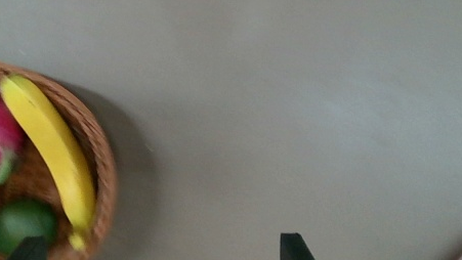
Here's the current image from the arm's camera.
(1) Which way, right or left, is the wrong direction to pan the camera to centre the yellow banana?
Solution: right
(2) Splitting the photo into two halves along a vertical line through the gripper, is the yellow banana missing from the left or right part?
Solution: right
